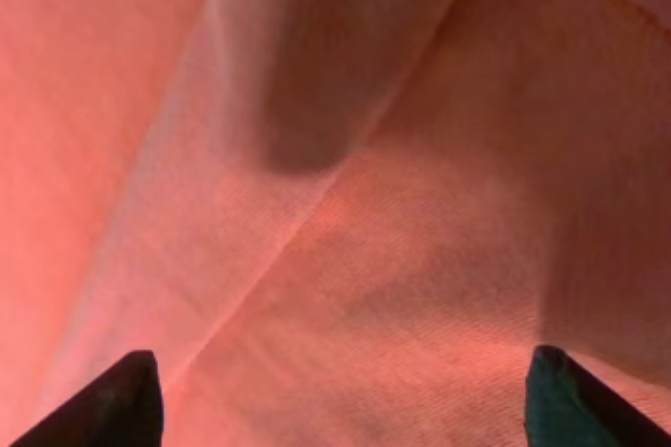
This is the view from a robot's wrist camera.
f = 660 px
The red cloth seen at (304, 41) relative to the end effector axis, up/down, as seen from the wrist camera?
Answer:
Up 4.3 cm
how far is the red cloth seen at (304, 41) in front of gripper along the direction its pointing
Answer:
3.9 cm
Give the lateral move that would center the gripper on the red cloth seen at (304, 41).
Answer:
Left 0.6 cm
